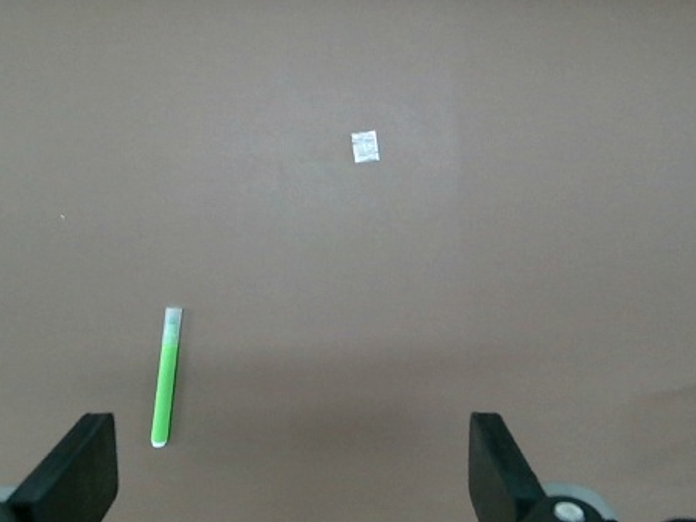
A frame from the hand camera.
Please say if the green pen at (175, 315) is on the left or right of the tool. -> Left
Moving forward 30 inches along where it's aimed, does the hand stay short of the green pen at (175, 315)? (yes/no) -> No
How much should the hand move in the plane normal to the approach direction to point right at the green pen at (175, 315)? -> Left 5.6 inches, then down 3.4 inches
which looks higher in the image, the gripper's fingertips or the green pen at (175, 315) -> The green pen at (175, 315)
